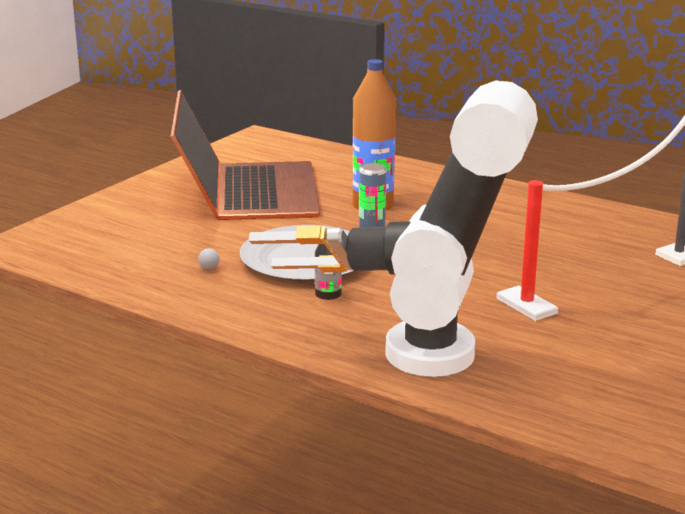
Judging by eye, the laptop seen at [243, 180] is 2.56 metres from the camera.
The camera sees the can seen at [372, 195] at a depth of 2.28 metres.
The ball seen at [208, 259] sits 2.14 metres from the camera.
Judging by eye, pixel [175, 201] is 2.48 metres from the camera.
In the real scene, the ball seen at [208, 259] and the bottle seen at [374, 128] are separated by 0.46 metres, point to point.
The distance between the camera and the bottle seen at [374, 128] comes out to 2.35 metres.
